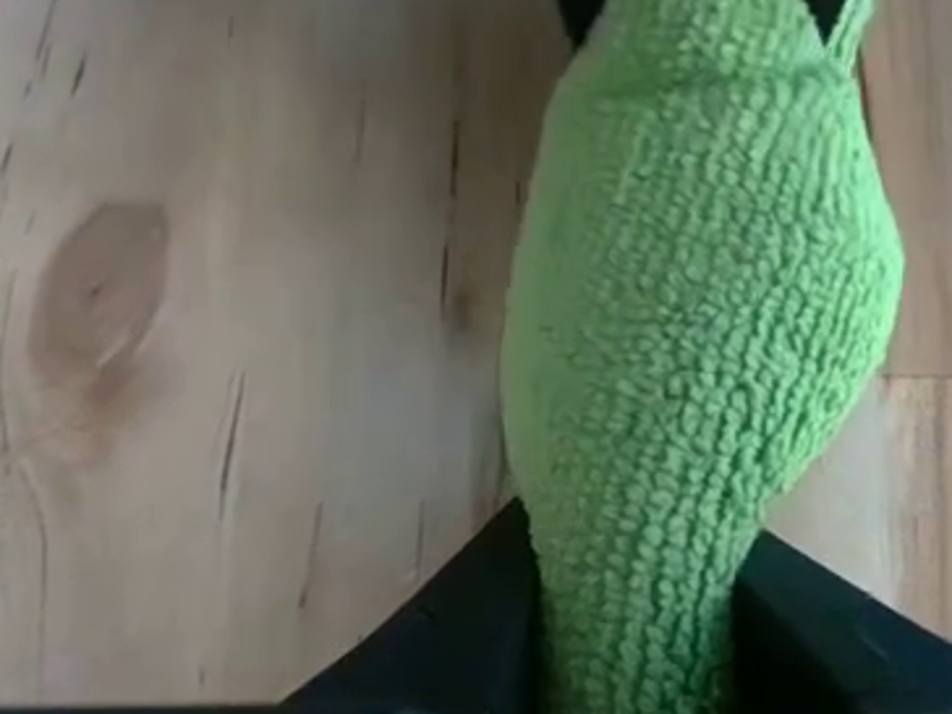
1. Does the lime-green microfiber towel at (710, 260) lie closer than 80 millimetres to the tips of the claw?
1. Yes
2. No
1
